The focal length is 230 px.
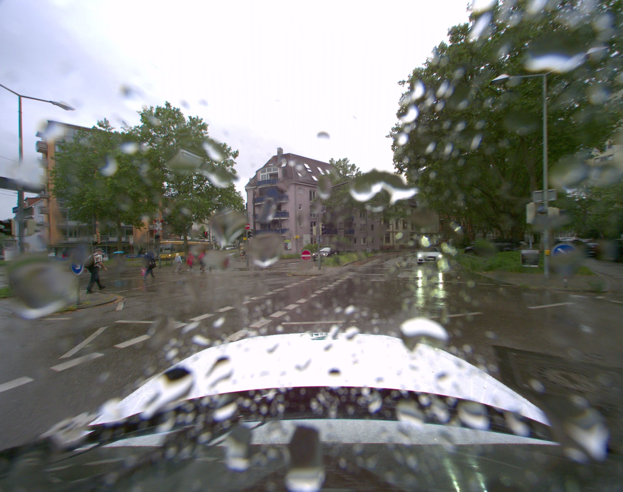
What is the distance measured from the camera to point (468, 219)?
5420cm

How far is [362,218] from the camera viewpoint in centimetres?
4934

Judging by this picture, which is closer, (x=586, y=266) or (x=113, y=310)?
(x=113, y=310)

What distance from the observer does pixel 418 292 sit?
7509 millimetres

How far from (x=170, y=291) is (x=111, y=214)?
110 feet

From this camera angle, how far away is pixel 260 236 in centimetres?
3970

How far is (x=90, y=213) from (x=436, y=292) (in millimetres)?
40770

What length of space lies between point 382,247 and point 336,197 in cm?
1681

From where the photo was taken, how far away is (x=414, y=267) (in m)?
15.3

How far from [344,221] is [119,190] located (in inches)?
1142

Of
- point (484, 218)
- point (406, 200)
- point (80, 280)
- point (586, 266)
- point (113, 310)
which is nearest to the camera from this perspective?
point (113, 310)

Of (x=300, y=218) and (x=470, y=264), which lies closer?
(x=470, y=264)

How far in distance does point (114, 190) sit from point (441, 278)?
77.7 ft

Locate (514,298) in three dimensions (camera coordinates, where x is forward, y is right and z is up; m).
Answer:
(8.36, 7.12, -1.90)

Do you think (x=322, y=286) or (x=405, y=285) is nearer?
(x=405, y=285)

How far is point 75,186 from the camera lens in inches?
1130

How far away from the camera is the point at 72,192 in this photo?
28.3 metres

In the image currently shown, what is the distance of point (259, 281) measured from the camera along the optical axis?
34.1ft

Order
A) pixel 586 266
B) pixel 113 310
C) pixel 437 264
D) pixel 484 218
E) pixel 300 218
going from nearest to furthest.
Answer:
pixel 113 310
pixel 586 266
pixel 437 264
pixel 484 218
pixel 300 218

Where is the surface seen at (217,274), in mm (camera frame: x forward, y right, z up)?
(13745, -5785, -1743)

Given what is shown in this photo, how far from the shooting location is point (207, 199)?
2081 centimetres

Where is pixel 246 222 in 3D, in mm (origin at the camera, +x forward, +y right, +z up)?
(19794, -5852, 1832)

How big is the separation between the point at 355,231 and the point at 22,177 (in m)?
43.4
